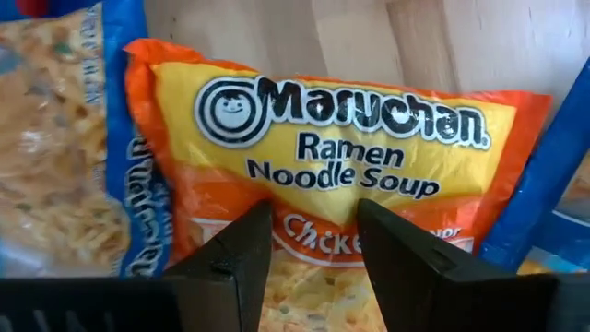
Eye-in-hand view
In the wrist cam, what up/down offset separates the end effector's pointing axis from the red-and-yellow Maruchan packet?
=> 2.9cm up
